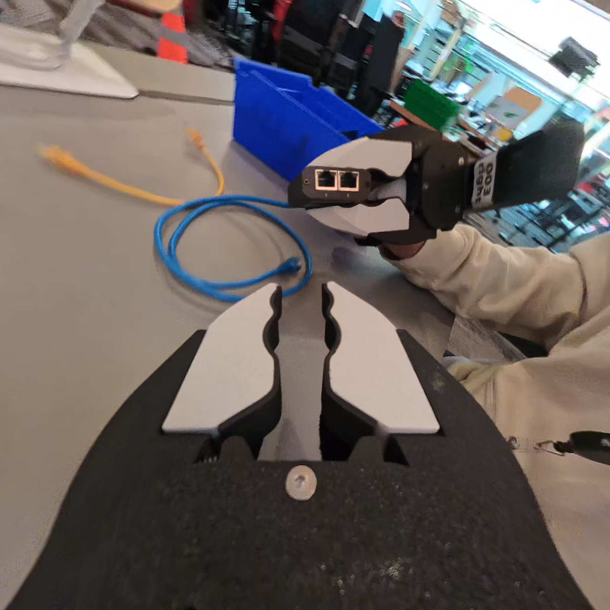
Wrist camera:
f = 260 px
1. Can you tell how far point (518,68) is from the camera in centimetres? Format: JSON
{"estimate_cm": 429.8}
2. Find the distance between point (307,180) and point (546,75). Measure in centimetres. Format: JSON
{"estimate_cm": 654.1}
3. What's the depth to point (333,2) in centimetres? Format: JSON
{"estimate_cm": 211.1}
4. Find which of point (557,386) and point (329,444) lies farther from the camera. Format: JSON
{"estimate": "point (557,386)"}
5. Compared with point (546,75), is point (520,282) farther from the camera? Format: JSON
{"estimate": false}
